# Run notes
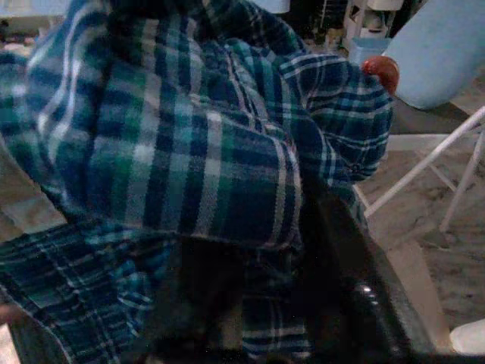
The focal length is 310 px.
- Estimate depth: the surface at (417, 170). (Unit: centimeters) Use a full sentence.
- The depth of the surface at (417, 170) is 81.0 cm.
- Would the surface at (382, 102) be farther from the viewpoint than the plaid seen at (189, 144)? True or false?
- true
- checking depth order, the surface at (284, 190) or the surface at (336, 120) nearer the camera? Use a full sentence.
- From the camera's viewpoint, the closer of the surface at (284, 190) and the surface at (336, 120) is the surface at (284, 190).
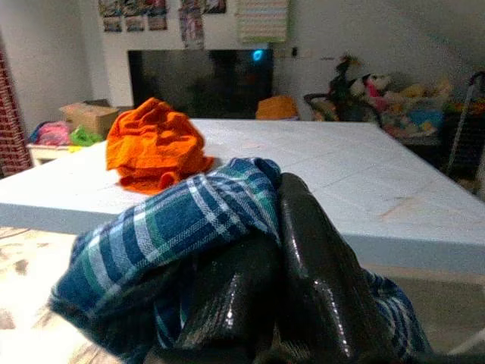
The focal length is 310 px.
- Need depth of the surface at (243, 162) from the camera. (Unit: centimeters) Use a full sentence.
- Seen from the camera, the surface at (243, 162) lies at a depth of 9.2 cm.
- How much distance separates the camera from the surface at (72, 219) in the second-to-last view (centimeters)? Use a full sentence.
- Seen from the camera, the surface at (72, 219) in the second-to-last view lies at a depth of 9.4 cm.
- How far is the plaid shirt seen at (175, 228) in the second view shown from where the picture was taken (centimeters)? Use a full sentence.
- The range from the camera to the plaid shirt seen at (175, 228) in the second view shown is 6.6 cm.
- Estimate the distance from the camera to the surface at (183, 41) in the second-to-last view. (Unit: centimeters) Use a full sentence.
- The surface at (183, 41) in the second-to-last view appears at a camera distance of 7.9 cm.
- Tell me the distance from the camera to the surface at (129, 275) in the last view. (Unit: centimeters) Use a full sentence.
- Relative to the camera, the surface at (129, 275) in the last view sits at a depth of 6.7 cm.
